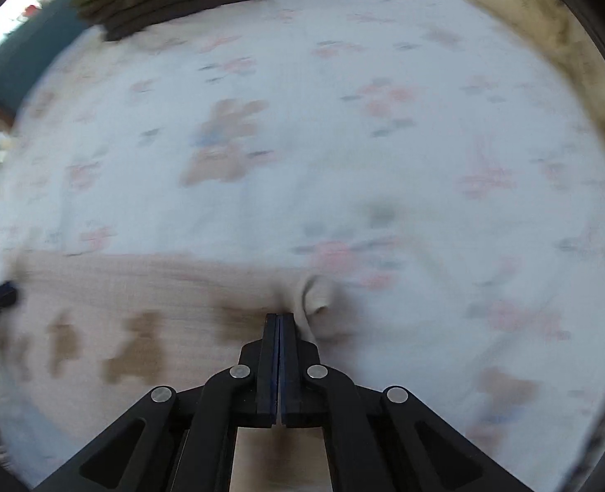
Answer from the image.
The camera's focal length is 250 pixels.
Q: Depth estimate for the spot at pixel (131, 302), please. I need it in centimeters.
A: ~13.0 centimeters
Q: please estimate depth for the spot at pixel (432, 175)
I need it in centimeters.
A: ~14.3 centimeters
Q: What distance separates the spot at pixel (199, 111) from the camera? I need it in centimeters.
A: ~16.8 centimeters
